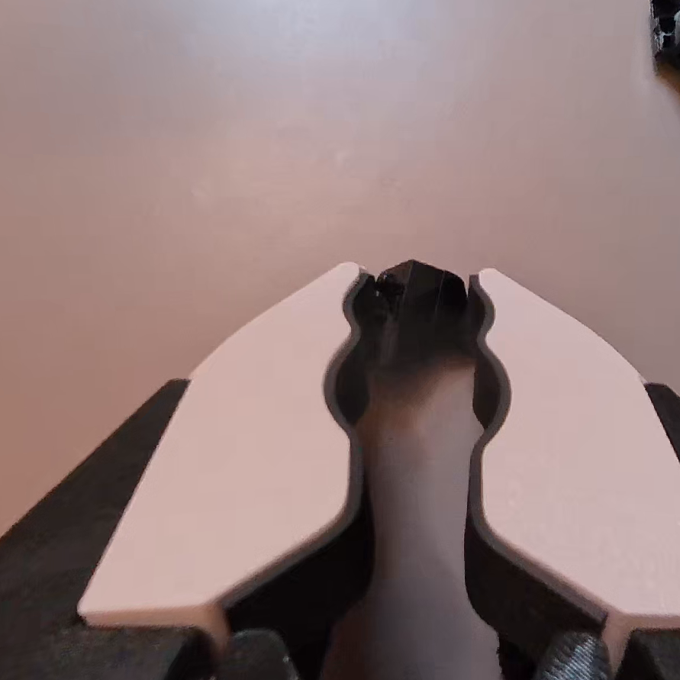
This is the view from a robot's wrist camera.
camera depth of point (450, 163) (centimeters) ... 14.9
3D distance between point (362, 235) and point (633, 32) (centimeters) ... 8.9
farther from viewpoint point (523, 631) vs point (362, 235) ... point (362, 235)
